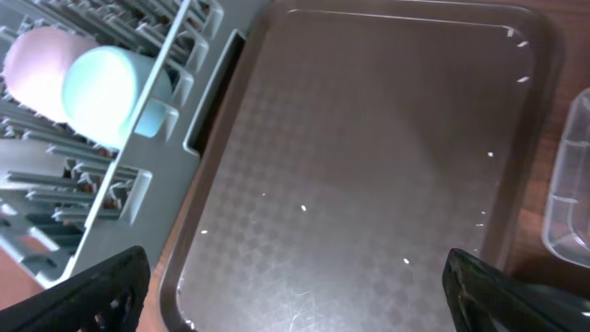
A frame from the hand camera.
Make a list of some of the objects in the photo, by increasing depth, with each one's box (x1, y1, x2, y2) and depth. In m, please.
clear plastic container: [543, 89, 590, 267], 0.227 m
brown plastic tray: [160, 0, 560, 332], 0.300 m
gray dish rack: [0, 0, 267, 288], 0.302 m
light blue cup: [62, 46, 172, 149], 0.308 m
pink cup: [4, 27, 99, 123], 0.350 m

